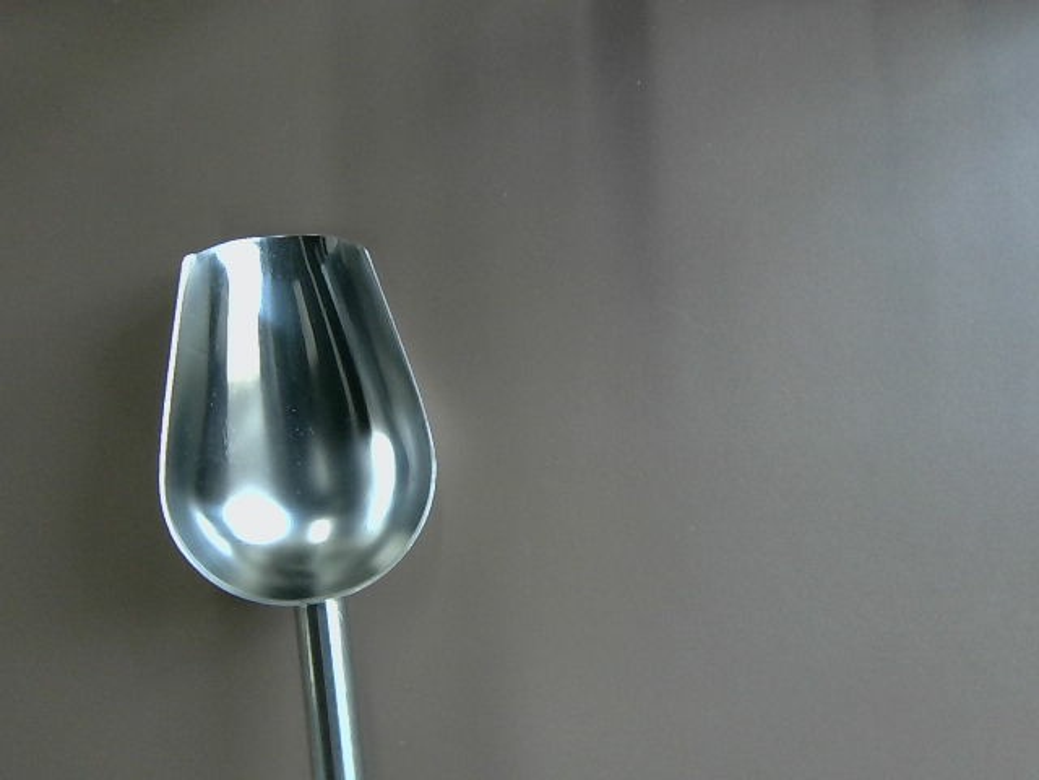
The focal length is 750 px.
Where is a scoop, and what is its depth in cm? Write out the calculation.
Pixel: (297, 463)
Endpoints: (163, 507), (429, 507)
Apparent size = 429 − 163 = 266 px
Physical size ≈ 9.8 cm
Depth = focal length × physical size ÷ apparent size = 750 × 9.8 ÷ 266 = 27.6 cm
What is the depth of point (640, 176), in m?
0.321
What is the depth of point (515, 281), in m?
0.319
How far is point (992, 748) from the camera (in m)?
0.304
